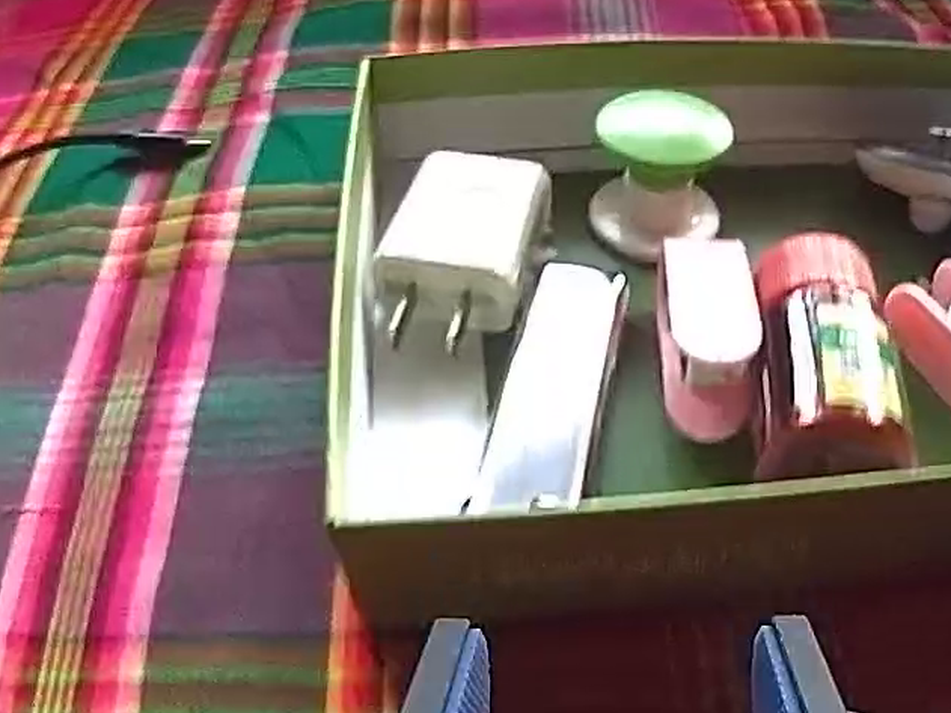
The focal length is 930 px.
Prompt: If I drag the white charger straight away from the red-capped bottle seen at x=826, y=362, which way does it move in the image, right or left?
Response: left

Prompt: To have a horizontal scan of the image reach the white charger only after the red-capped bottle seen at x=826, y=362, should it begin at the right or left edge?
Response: right

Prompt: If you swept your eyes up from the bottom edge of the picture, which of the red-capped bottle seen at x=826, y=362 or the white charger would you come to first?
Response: the red-capped bottle

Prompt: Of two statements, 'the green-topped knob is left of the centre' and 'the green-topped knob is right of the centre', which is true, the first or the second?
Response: the second

